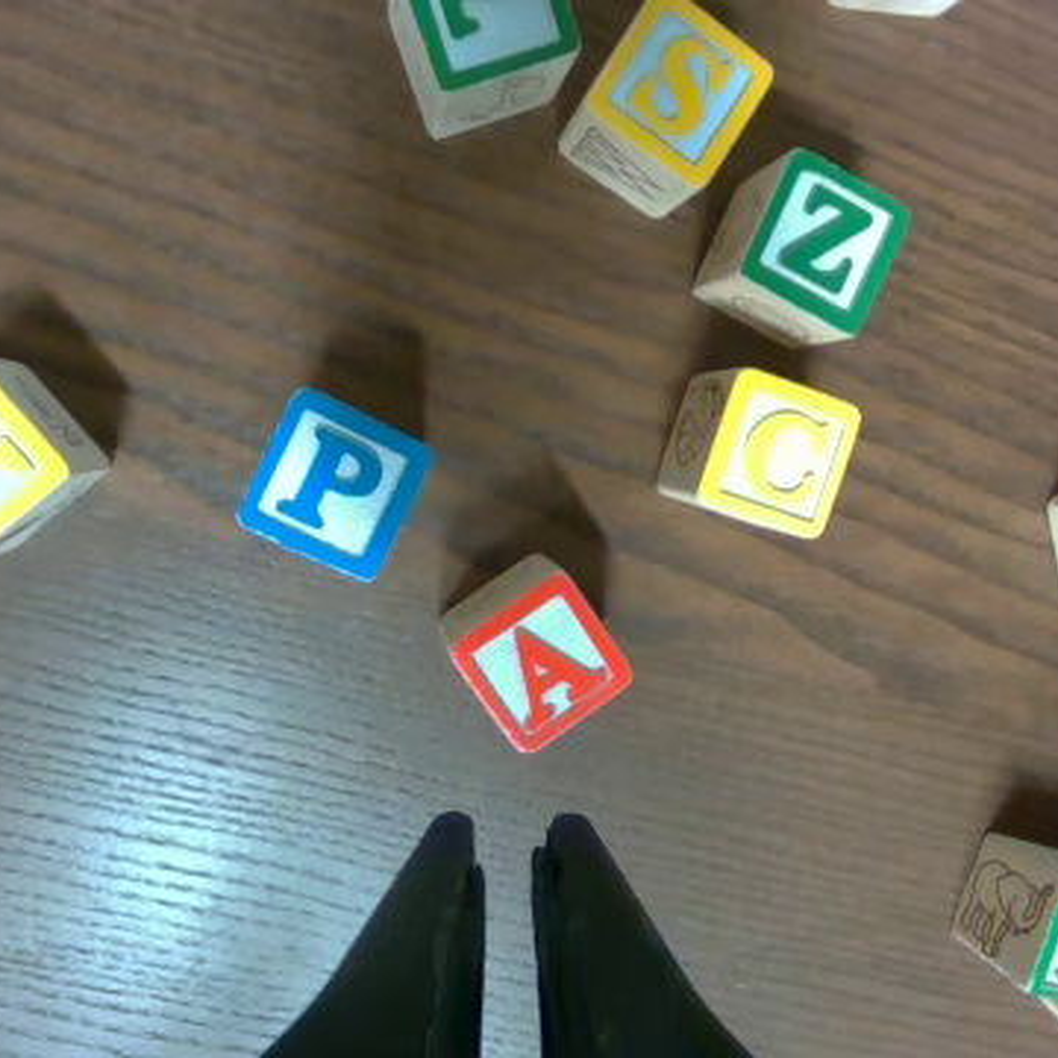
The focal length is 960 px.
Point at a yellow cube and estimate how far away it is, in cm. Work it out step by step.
Position in the image: (765, 436)
Endpoints: (678, 421), (843, 476)
Span in the image = √((843 - 678)² + (476 - 421)²) = 174 px
Real span ≈ 3.8 cm
Depth = focal length × real span / span in the image = 960 × 3.8 / 174 = 21.0 cm
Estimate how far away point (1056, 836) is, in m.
0.255
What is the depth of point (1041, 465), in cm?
24.4
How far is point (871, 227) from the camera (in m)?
0.200
